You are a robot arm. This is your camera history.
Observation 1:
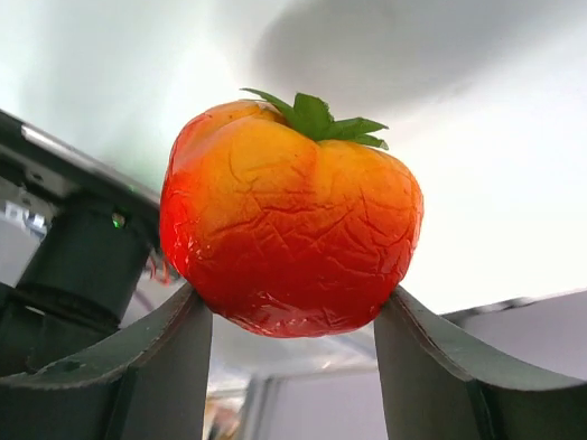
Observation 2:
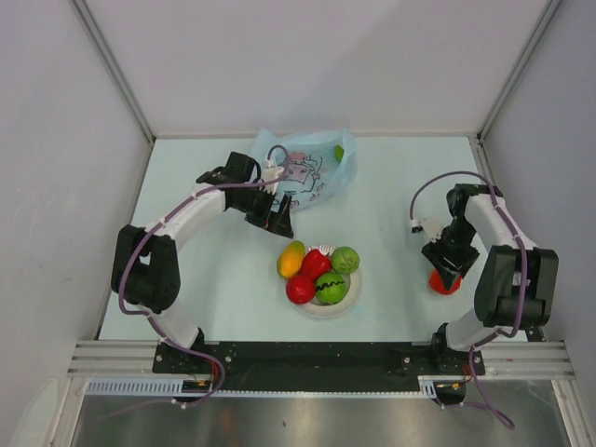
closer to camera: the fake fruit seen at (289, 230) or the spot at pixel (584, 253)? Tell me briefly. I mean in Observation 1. Closer: the fake fruit seen at (289, 230)
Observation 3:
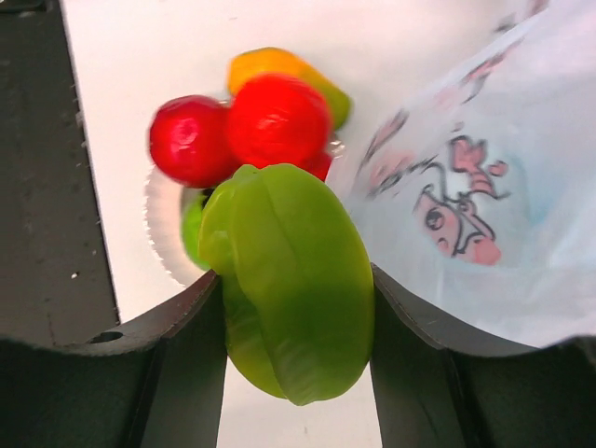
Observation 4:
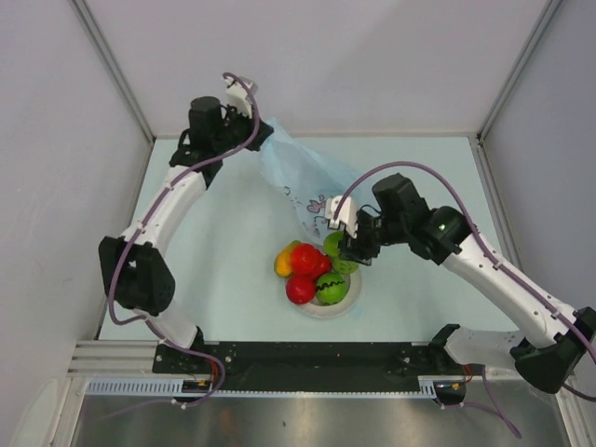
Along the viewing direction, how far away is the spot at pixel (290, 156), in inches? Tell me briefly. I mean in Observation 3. 10 inches from the camera.
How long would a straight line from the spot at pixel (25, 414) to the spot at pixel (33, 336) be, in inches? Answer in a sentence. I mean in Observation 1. It's about 7 inches.
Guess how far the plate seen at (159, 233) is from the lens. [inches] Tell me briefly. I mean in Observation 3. Roughly 13 inches.
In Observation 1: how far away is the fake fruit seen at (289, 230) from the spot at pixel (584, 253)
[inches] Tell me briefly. 8 inches
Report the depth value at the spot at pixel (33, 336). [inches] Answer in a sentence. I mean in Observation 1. The spot at pixel (33, 336) sits about 8 inches away.
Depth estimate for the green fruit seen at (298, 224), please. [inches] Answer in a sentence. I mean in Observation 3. The camera is 4 inches from the green fruit seen at (298, 224).
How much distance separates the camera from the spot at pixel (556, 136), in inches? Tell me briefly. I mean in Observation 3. 15 inches.
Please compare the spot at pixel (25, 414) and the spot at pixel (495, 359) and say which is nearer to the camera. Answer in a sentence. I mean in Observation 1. The spot at pixel (25, 414) is closest.
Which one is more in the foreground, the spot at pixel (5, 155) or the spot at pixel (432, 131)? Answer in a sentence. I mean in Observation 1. The spot at pixel (432, 131) is the nearer one.
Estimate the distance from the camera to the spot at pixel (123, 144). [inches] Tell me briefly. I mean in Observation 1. 9 inches or so.
